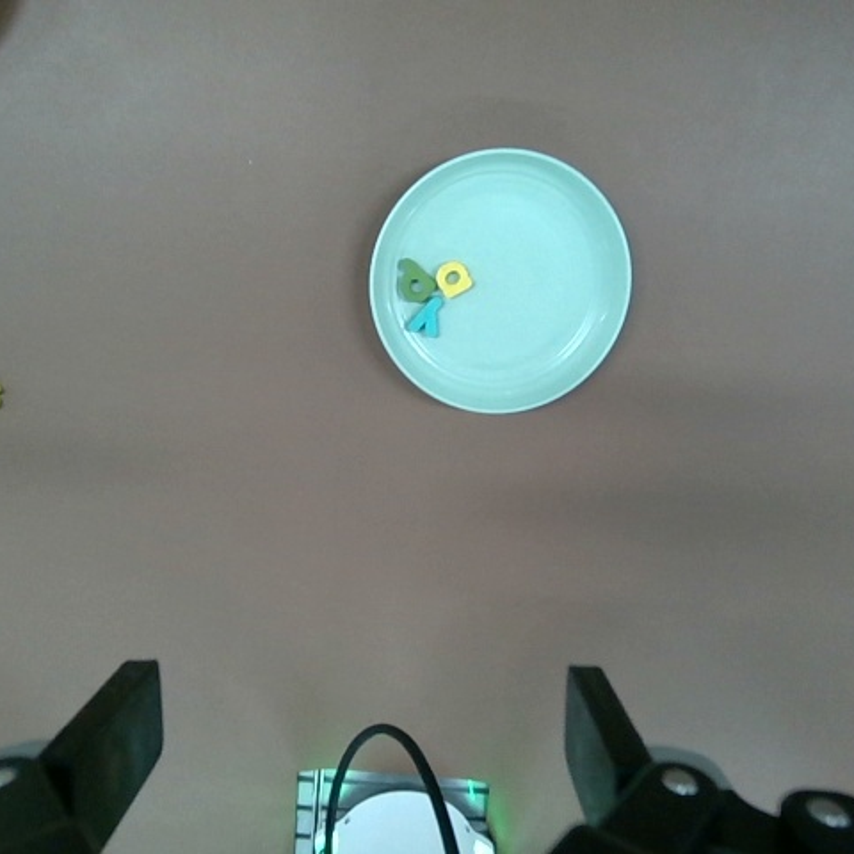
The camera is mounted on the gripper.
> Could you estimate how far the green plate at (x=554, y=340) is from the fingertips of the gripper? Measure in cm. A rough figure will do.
About 43 cm.
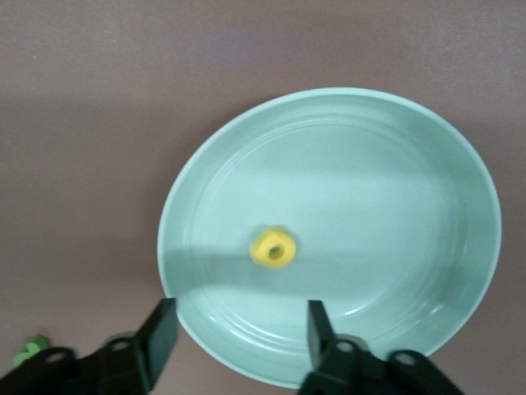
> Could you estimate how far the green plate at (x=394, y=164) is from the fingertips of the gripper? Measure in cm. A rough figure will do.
About 12 cm.
